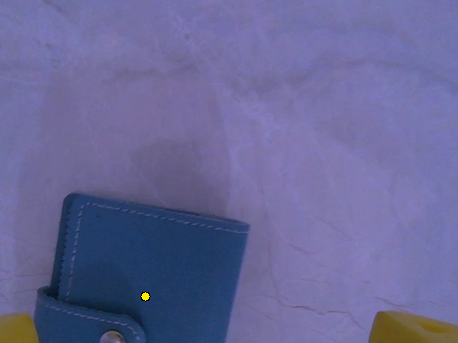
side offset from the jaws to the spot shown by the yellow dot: 0.8 inches left
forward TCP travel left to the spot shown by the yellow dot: 1.2 inches
